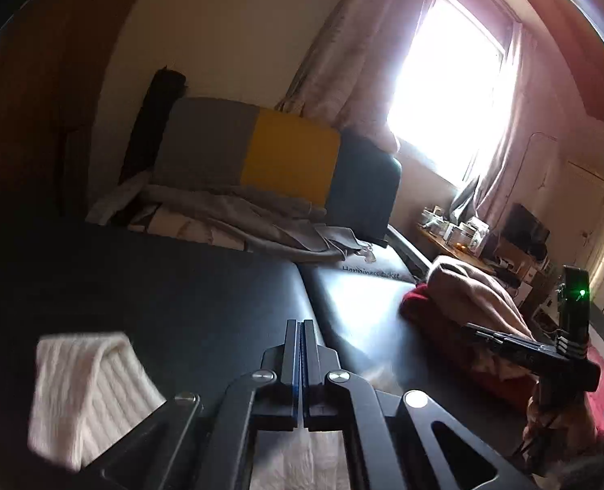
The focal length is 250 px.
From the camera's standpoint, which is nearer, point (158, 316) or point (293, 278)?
point (158, 316)

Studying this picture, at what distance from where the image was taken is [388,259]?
1046mm

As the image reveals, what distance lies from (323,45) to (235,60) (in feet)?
1.410

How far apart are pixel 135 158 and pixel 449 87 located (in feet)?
6.321

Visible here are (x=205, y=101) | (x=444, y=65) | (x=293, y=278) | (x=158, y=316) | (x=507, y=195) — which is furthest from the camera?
(x=507, y=195)

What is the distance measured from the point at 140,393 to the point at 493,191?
83.90 inches

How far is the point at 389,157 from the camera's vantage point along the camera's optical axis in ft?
3.906

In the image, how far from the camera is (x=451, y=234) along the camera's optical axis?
54.79 inches

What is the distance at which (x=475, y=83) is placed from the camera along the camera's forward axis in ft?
4.053

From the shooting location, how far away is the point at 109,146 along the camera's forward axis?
0.970 meters

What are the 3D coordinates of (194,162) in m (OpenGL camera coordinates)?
(-0.446, 0.346, -0.936)

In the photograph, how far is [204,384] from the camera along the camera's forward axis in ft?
0.811

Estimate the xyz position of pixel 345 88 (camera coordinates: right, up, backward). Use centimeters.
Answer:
(20.3, 74.3, -100.2)

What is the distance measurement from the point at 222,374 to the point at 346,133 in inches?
43.75

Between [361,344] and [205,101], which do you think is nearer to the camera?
[361,344]

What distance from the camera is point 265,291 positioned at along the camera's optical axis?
1.486ft

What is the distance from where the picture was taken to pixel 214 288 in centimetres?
41.1
